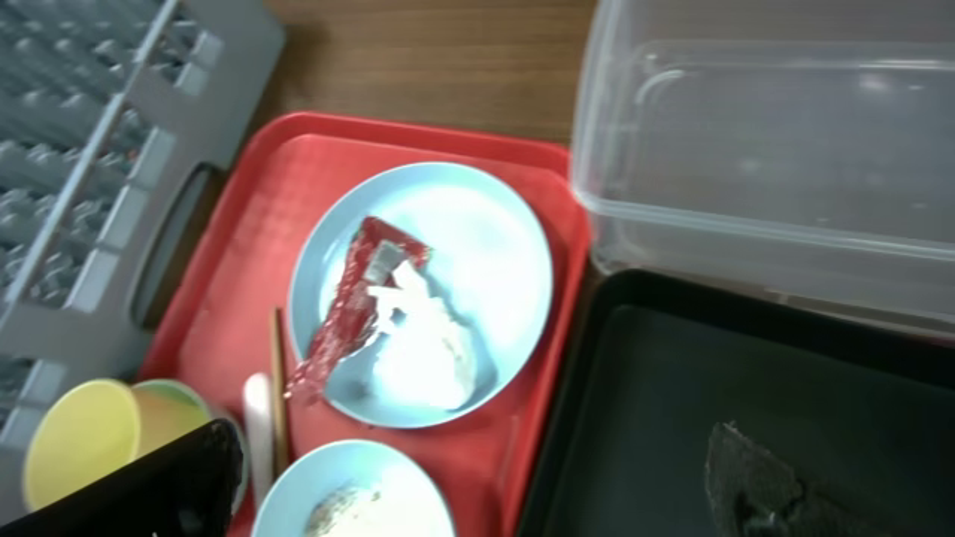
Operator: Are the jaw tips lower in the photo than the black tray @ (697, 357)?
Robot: yes
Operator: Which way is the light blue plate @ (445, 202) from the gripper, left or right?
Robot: left
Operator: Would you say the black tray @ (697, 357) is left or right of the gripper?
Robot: right
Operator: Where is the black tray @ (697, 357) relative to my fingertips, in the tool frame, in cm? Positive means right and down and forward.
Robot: [13.2, 9.6, 16.7]
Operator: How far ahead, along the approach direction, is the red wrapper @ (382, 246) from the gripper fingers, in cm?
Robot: 23.9
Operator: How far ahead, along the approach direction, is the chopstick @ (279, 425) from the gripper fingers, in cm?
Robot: 18.2
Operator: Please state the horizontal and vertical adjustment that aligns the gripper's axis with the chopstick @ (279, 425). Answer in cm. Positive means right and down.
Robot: [-13.3, 16.4]
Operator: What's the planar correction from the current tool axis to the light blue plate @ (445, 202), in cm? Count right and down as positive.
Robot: [-2.2, 3.3]
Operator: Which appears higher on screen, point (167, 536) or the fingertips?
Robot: the fingertips
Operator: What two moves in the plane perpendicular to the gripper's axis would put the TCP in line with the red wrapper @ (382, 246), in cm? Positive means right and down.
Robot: [-6.4, 5.5]
